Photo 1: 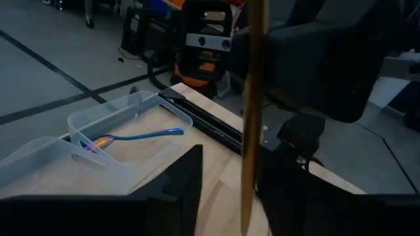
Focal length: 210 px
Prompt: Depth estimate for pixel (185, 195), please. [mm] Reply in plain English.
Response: 64 mm or so.

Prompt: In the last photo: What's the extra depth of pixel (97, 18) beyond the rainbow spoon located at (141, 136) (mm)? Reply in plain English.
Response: Something like 2873 mm.

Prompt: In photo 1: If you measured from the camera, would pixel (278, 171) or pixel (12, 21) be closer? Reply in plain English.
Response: Pixel (278, 171), it seems.

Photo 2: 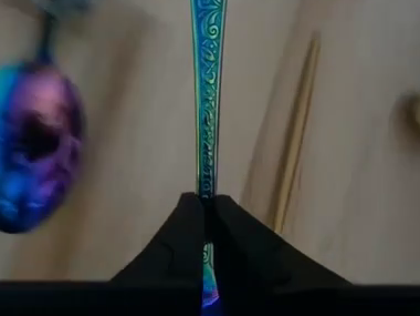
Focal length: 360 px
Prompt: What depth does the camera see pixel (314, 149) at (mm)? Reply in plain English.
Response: Around 203 mm.

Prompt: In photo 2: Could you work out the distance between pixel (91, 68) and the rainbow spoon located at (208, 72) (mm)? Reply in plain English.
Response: 81 mm or so.

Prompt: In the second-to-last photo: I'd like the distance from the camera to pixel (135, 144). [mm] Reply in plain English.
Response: I'd say 441 mm.

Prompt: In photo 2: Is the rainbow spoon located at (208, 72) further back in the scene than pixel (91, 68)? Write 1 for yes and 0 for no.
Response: 0

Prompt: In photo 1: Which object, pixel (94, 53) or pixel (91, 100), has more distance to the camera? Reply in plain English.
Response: It's pixel (94, 53).

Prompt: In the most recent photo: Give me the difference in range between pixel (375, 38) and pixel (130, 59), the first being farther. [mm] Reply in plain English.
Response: Close to 69 mm.

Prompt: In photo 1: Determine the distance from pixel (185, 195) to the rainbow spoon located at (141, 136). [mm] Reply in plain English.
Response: It's about 413 mm.

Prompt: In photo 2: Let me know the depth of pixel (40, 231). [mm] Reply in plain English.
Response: About 140 mm.

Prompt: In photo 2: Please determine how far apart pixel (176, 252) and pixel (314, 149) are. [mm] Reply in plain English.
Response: Estimated: 151 mm.

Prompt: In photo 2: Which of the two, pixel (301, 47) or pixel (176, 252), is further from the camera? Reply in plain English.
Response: Probably pixel (301, 47).

